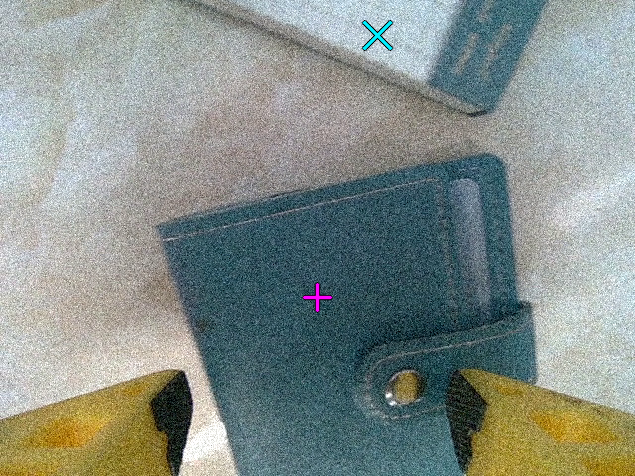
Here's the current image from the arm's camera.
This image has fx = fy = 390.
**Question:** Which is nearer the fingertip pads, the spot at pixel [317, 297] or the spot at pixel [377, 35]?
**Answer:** the spot at pixel [317, 297]

